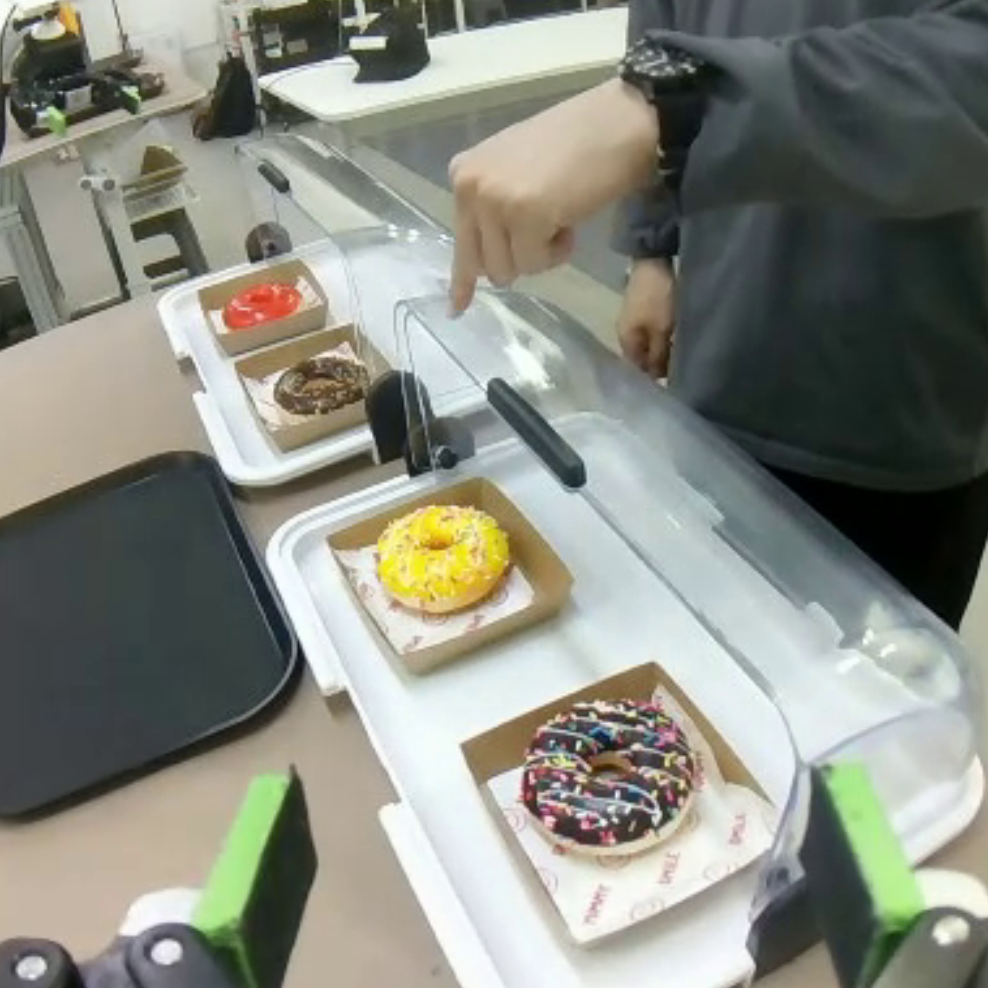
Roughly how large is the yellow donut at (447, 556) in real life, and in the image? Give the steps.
Real size ~ 8.9 cm
Opposite edges: (379, 559), (509, 559)
Size in pixels = 509 - 379 = 130 px
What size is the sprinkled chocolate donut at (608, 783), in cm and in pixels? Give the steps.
Real size ~ 9.2 cm
Opposite edges: (522, 778), (697, 778)
Size in pixels = 697 - 522 = 175 px
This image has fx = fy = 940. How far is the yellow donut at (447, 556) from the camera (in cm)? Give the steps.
Depth = focal length * real size / size in pixels = 940 * 8.9 / 130 = 64.4 cm
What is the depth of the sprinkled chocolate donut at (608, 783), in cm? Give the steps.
Depth = focal length * real size / size in pixels = 940 * 9.2 / 175 = 49.4 cm
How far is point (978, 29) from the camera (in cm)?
41.2
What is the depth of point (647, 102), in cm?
45.1
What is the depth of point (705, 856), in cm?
46.1
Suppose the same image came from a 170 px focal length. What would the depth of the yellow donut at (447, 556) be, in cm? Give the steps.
Depth = focal length * real size / size in pixels = 170 * 8.9 / 130 = 11.6 cm
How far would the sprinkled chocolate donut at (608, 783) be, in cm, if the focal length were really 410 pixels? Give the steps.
Depth = focal length * real size / size in pixels = 410 * 9.2 / 175 = 21.6 cm
